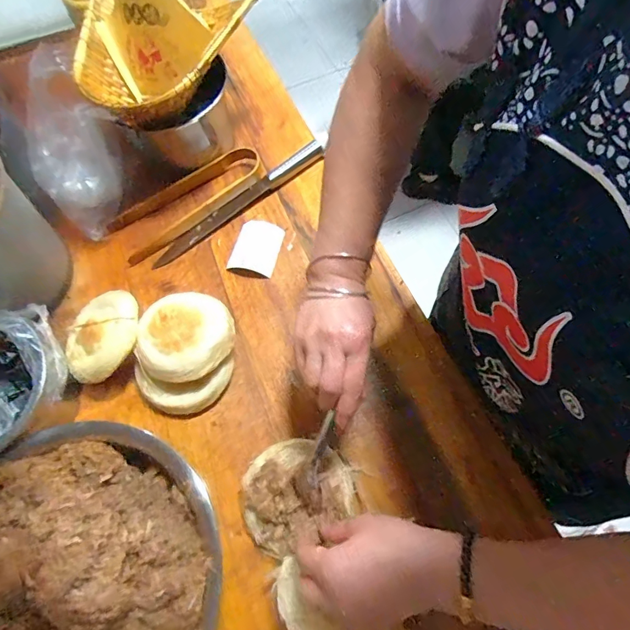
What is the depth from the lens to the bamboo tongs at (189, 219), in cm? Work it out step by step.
Edge pixels: (110, 231), (249, 148)
Physical size parallel to the image plane: about 23.7 cm
Size in pixels = sqrt((249 - 110)^2 + (231 - 148)^2) = 162 px
Focal length: about 430 px
Depth = focal length * physical size / size in pixels = 430 * 23.7 / 162 = 62.9 cm
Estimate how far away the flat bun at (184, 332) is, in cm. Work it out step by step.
Edge pixels: (136, 337), (235, 337)
Physical size parallel to the image plane: about 11.7 cm
Size in pixels = 235 - 136 = 99 px
Depth = focal length * physical size / size in pixels = 430 * 11.7 / 99 = 50.8 cm
